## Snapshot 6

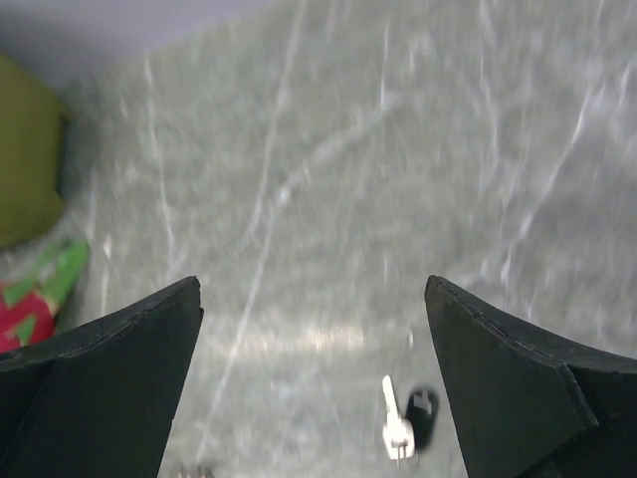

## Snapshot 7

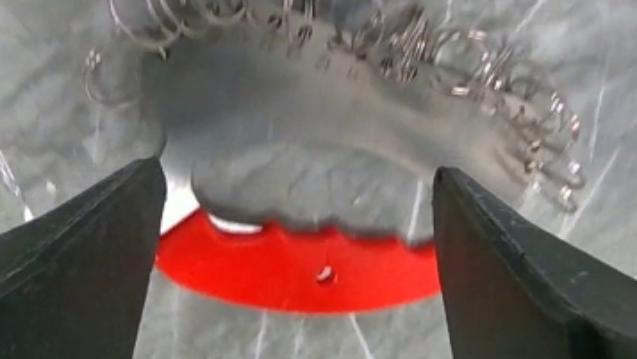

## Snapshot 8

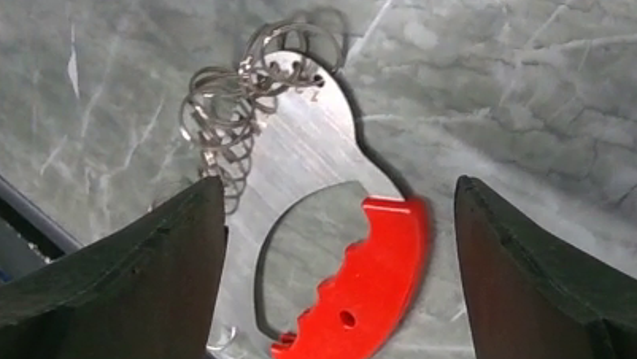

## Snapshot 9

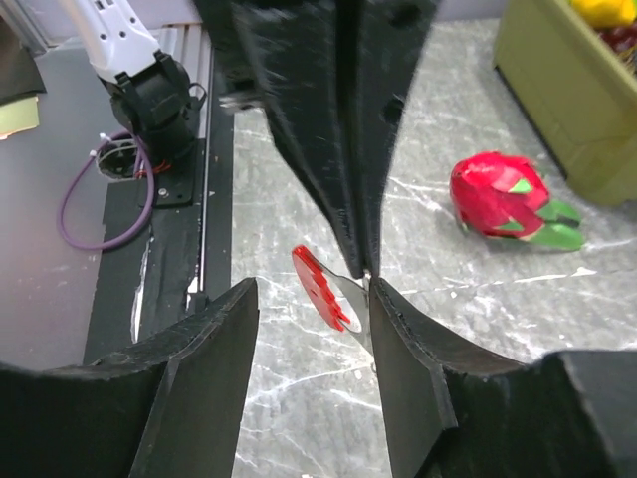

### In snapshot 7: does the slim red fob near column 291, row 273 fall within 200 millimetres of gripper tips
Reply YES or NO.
YES

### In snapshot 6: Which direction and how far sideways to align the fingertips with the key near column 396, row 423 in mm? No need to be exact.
Right by 60 millimetres

